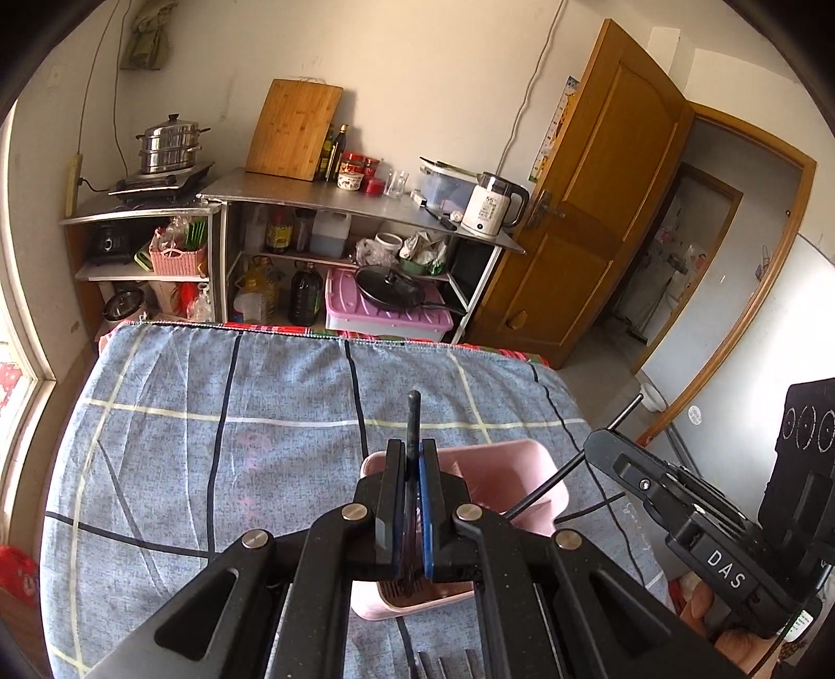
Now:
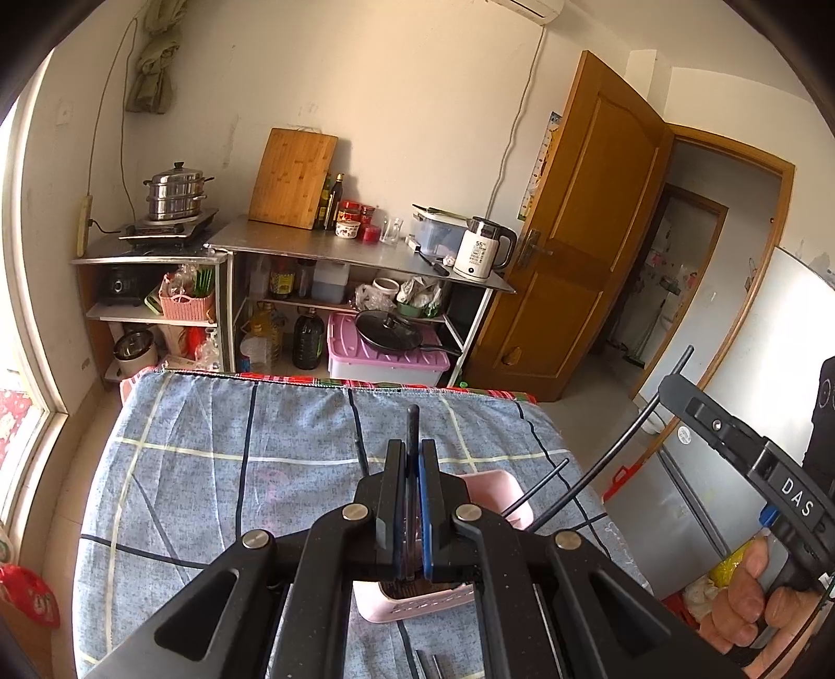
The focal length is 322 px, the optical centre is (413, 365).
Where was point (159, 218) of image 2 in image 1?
[152, 171]
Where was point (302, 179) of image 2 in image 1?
[304, 130]
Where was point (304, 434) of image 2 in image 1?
[292, 391]
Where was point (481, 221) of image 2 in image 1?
[493, 176]
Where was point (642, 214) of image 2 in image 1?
[658, 187]
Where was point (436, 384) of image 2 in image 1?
[442, 340]
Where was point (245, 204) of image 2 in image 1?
[242, 158]
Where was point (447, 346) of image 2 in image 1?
[451, 304]
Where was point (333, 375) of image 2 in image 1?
[329, 328]
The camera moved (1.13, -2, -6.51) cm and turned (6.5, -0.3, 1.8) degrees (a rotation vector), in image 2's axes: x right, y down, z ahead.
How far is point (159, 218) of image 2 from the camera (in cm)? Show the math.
In image 1: (152, 171)
Lens distortion: too large to triangulate
Depth by eye ≈ 82.2 cm
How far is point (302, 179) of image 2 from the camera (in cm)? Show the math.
In image 1: (304, 130)
Lens distortion: too large to triangulate
Depth by eye ≈ 115.4 cm
